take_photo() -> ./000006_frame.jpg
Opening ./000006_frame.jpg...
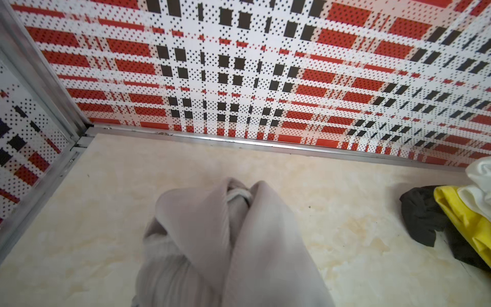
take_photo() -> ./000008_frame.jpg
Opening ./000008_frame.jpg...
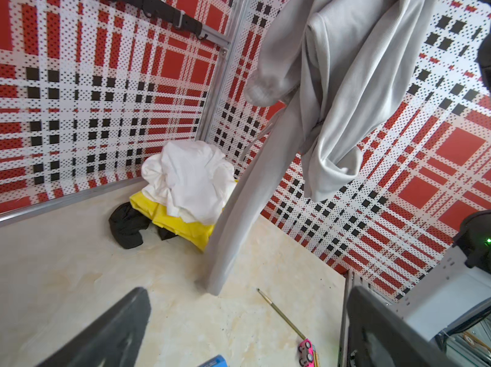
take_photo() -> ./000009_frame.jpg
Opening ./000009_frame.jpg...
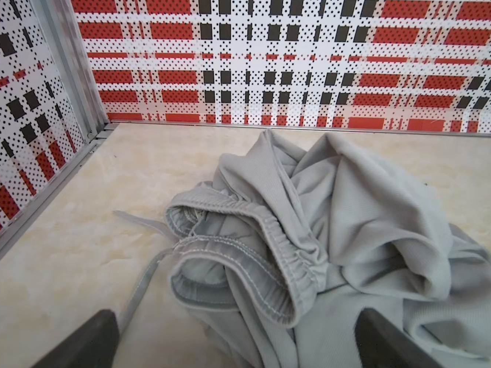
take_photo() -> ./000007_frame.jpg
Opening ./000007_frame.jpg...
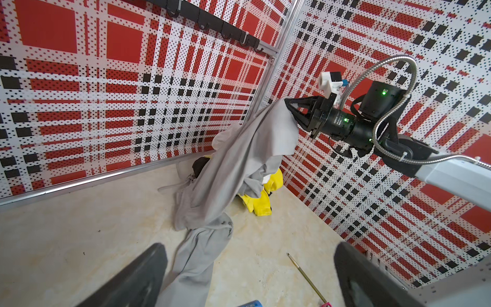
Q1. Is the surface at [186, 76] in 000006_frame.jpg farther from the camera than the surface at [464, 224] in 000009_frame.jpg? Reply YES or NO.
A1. YES

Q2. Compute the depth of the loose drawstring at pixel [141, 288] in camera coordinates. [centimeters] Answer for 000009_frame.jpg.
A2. approximately 21.1 centimetres

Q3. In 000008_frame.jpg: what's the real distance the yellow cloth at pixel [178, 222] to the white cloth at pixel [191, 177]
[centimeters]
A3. approximately 10.7 centimetres

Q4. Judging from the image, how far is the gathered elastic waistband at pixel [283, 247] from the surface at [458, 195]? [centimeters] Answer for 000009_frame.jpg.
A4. approximately 30.4 centimetres

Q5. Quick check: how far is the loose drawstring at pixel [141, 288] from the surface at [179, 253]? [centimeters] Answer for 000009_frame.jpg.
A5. approximately 9.0 centimetres

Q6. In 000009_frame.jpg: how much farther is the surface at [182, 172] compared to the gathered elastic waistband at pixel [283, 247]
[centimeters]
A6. approximately 18.8 centimetres

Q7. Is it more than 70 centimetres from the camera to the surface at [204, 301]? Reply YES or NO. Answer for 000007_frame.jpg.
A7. NO

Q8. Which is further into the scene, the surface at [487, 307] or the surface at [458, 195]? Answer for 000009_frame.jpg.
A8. the surface at [458, 195]

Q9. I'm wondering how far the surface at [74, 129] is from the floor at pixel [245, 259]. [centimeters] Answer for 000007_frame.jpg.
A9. approximately 53.1 centimetres

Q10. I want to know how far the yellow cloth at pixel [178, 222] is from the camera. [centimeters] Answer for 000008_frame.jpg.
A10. approximately 50.1 centimetres

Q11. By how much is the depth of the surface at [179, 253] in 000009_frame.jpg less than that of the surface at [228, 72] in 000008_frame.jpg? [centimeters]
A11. 60.2 centimetres

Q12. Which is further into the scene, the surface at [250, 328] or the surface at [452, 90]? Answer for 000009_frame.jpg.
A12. the surface at [452, 90]

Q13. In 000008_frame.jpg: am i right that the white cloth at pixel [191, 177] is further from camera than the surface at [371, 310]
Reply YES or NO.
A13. YES

